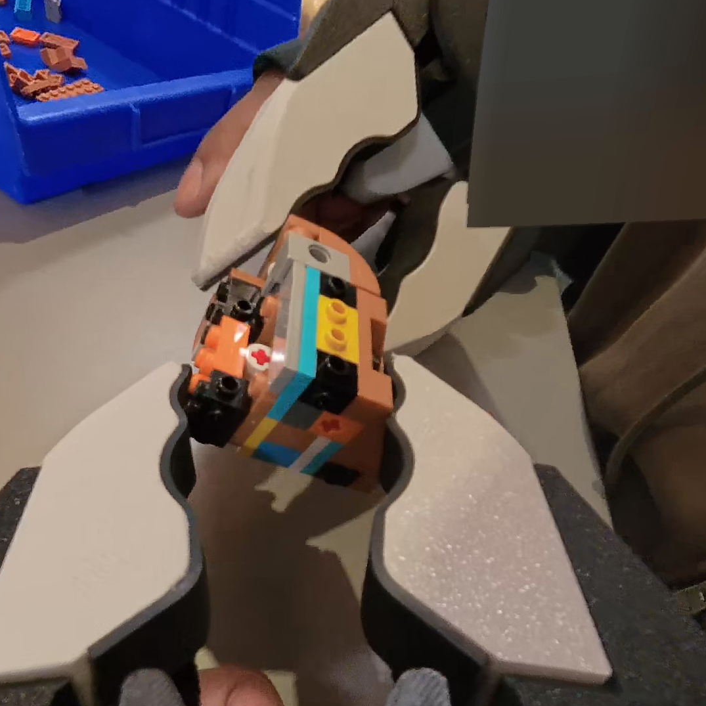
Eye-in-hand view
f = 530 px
The distance between the lens and the blue bin near x=81, y=154 is 25.1 centimeters.
The spot at x=629, y=496 lies at roughly 24.9 centimeters from the camera.
Along the camera's viewing axis, the spot at x=41, y=89 is 32.9 centimeters out.
The camera sees the spot at x=173, y=496 at a depth of 8.1 centimeters.
Checking the spot at x=254, y=18 against the spot at x=52, y=236, the farther from the camera turns out to be the spot at x=254, y=18.
Between the spot at x=685, y=284 and the spot at x=280, y=684, the lens is nearest to the spot at x=280, y=684.
